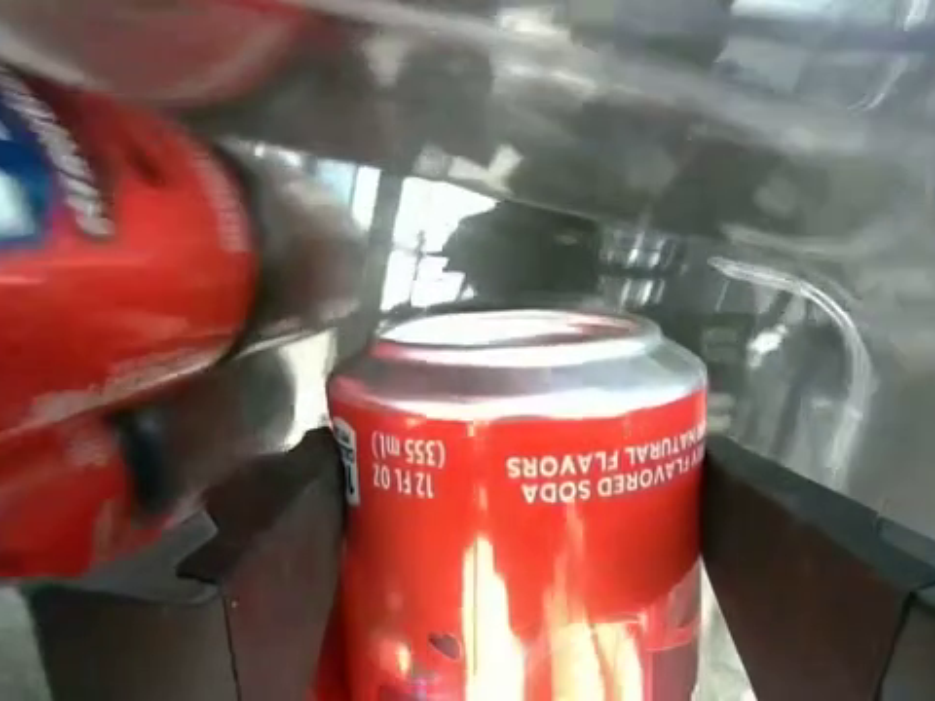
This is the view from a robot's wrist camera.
In this photo, the way the red-and-blue can @ (x=10, y=293) must go, left or right, to reach the red soda can @ (x=515, y=485) is right.
Sliding the red-and-blue can @ (x=10, y=293) over to the red soda can @ (x=515, y=485) would move it in the image in this vertical direction: down.
